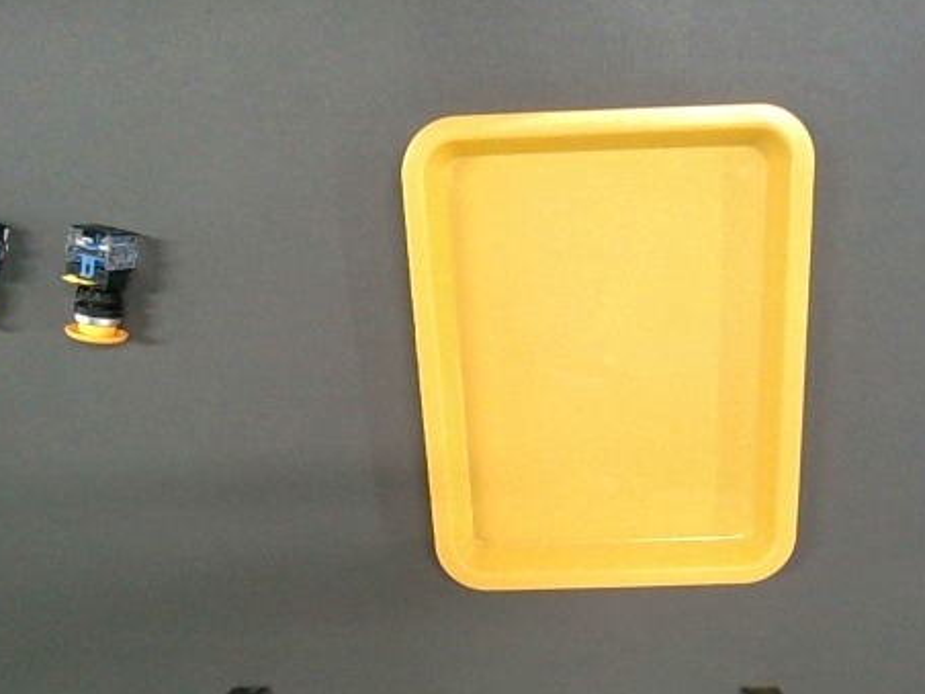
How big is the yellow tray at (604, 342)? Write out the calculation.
Physical size ≈ 33.4 cm
Edge pixels: (606, 111), (622, 588)
Size in the image = sqrt((622 - 606)^2 + (588 - 111)^2) = 477 px
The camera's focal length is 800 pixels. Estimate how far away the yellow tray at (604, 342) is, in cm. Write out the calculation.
Distance = focal length * physical size / size in the image = 800 * 33.4 / 477 = 56.0 cm
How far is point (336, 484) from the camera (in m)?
0.607
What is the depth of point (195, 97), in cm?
52.9
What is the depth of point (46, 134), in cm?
53.9
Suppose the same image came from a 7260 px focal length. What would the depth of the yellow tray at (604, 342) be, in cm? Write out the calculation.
Distance = focal length * physical size / size in the image = 7260 * 33.4 / 477 = 508.4 cm
